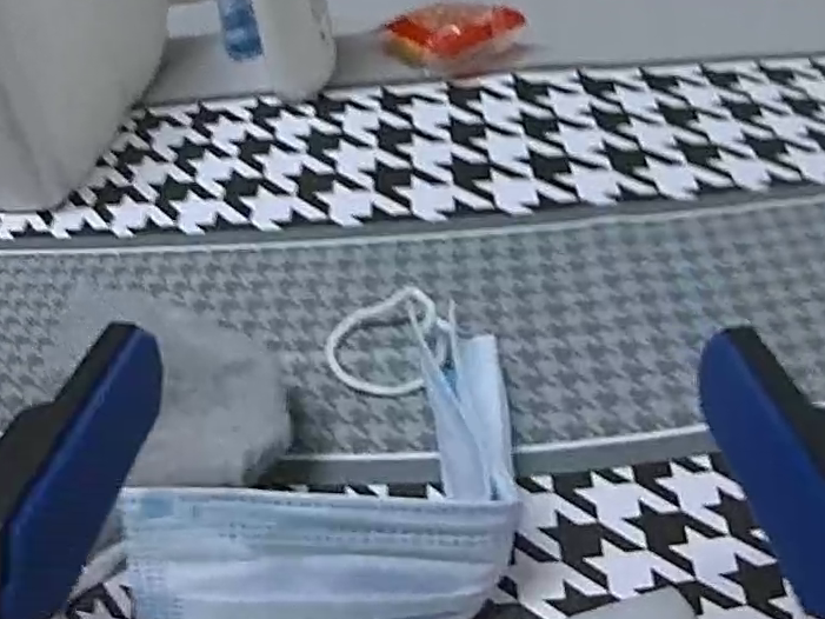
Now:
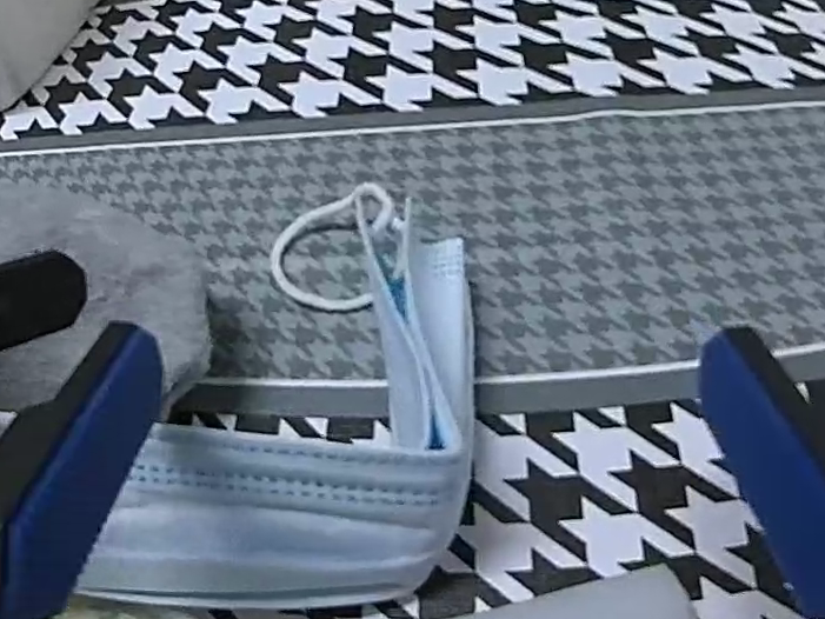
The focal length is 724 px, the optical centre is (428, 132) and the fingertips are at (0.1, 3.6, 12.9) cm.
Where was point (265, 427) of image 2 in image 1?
[335, 491]
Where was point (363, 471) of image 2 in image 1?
[425, 519]
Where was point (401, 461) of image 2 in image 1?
[457, 510]
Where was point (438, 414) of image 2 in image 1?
[491, 473]
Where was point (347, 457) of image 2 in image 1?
[411, 508]
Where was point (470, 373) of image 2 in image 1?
[508, 443]
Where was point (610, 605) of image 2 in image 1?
out of view
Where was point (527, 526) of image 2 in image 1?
[559, 564]
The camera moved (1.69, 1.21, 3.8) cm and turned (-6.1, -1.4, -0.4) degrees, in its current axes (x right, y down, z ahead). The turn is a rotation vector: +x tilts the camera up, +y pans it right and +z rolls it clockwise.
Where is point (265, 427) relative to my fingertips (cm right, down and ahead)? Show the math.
Match in image 1: (335, 491)
Lens distortion: large, but it mostly cancels out here
Without the rotation = (335, 491) rotated by (6.1, 1.4, 0.4) degrees = (355, 398)
Parallax in x = 355 - 265 = 90 px
Pixels from centre = 355 - 428 = -73 px
Depth = (focal length × move right - pixels from centre × move ahead) / parallax = (724 × 1.69 - (-73) × 3.8) / 90 = (1223.56 - (-277.4)) / 90 = 1500.96 / 90 = 16.7 cm
Right of the camera ≈ -4.1 cm
Down from the camera ≈ 7.4 cm
Offset = (right, down, depth) - fingertips = (-4.1, 7.4, 16.7) - (0.1, 3.6, 12.9) = (-4.2, 3.8, 3.8) cm
Would the fingertips close on that exact spot? no
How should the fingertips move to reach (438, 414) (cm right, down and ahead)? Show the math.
Match in image 1: (491, 473)
Lens distortion: too large to triangulate
Estimated depth ≈ 12.3 cm
Right of the camera ≈ 0.2 cm
Down from the camera ≈ 5.1 cm
Offset = (right, down, depth) - fingertips = (0.2, 5.1, 12.3) - (0.1, 3.6, 12.9) = (0.1, 1.5, -0.6) cm
Would the fingertips close on that exact spot? maybe
